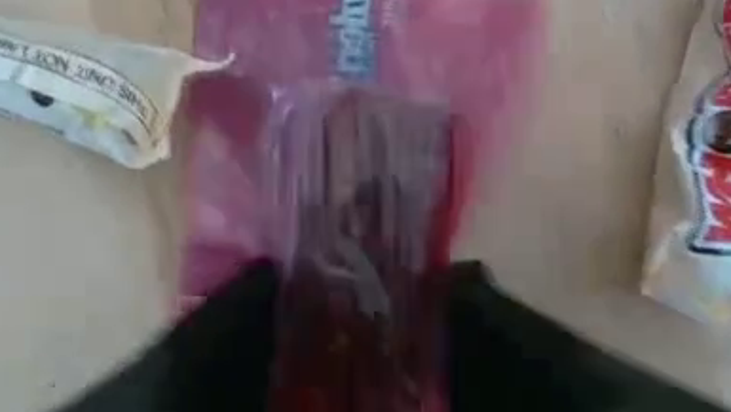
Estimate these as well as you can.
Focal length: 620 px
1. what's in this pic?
A wrist-camera view of a pale tan surface with a few snack-style packets on it, a pinkish one in the middle partly hidden by a motion-blurred clear wrapper and the dark gripper fingers.
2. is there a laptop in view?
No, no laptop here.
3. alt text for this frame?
Blurry overhead view of a gripper over a pink packet, with other packets at the left and right edges.
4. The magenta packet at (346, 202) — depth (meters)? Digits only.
0.094
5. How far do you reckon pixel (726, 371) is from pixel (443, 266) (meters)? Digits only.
0.043
